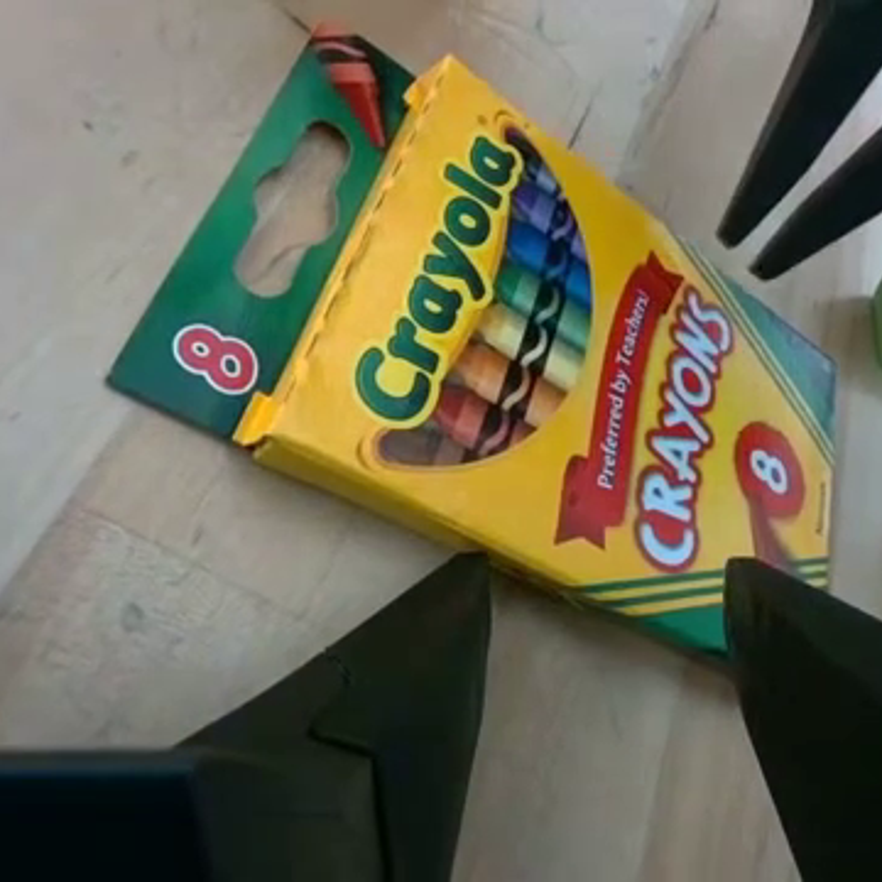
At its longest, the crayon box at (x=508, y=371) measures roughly 0.11 m.
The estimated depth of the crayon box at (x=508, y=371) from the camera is 0.11 m.
